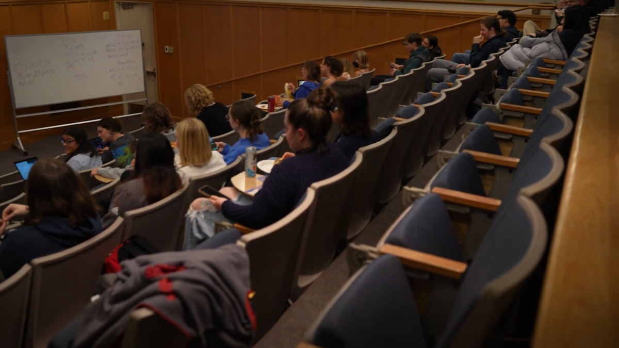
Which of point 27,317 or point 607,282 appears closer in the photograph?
point 607,282

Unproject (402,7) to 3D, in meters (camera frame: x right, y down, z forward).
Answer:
(1.29, -2.33, 7.56)

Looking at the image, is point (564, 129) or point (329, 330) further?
point (564, 129)

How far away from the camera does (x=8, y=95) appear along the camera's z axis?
802cm

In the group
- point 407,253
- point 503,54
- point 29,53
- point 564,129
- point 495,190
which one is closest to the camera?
point 407,253

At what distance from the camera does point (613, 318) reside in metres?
0.77

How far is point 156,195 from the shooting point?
2471 mm

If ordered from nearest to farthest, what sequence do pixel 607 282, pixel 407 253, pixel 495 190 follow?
pixel 607 282
pixel 407 253
pixel 495 190

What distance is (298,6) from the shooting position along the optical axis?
8445 millimetres

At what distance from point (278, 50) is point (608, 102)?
7411mm

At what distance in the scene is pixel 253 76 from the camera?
936 centimetres

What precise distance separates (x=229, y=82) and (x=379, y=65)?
303 centimetres

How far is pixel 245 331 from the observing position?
1296mm

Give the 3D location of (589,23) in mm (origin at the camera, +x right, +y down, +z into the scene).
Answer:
(2815, -1507, 5434)

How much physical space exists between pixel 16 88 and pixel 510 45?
21.3 feet

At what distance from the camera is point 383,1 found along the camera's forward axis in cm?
768

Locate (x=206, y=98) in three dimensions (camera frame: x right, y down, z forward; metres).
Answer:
(-0.85, -0.62, 4.45)

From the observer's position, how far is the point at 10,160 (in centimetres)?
764

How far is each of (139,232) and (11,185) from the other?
2.48 m

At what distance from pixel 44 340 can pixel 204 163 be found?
1.10 meters

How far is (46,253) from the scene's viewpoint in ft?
6.79

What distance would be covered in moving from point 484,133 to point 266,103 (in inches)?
155

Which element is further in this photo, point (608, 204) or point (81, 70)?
point (81, 70)
